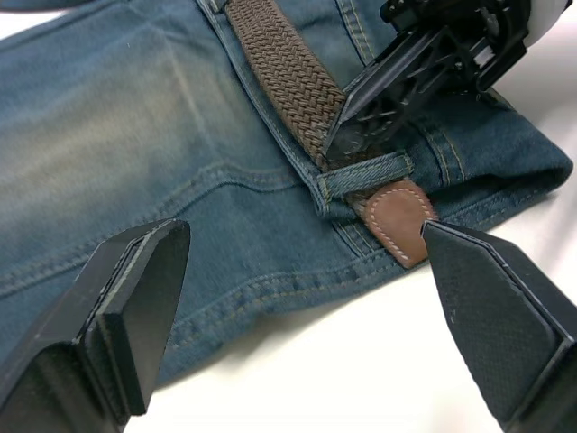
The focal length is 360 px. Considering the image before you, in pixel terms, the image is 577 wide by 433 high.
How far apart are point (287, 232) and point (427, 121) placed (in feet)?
0.31

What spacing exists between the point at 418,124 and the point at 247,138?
98 millimetres

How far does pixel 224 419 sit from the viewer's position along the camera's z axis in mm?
153

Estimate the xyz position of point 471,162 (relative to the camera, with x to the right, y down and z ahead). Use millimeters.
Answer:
(91, -26, 175)

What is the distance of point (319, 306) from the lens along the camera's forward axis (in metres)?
0.17

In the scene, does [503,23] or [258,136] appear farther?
[258,136]

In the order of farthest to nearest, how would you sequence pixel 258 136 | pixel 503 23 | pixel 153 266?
pixel 258 136 → pixel 503 23 → pixel 153 266

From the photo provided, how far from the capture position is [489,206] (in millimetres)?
183

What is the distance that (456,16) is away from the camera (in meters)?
0.15

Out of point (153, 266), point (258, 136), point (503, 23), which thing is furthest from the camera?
point (258, 136)

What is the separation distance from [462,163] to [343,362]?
11.2 cm

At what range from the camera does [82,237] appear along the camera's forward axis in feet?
0.67

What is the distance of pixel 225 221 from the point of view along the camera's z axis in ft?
0.61

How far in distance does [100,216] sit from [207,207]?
68mm

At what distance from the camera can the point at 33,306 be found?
18.6 cm

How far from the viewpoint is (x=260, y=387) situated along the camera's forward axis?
0.16 m

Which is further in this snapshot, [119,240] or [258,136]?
[258,136]

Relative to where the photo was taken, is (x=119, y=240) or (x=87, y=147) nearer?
(x=119, y=240)

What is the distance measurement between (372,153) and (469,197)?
5.7 cm

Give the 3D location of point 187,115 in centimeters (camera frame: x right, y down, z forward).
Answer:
(-6.5, -6.5, 22.7)

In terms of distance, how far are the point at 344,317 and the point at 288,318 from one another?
27 millimetres

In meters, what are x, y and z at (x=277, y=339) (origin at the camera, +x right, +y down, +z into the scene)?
(-0.005, 0.058, 0.166)

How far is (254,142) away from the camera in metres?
0.21
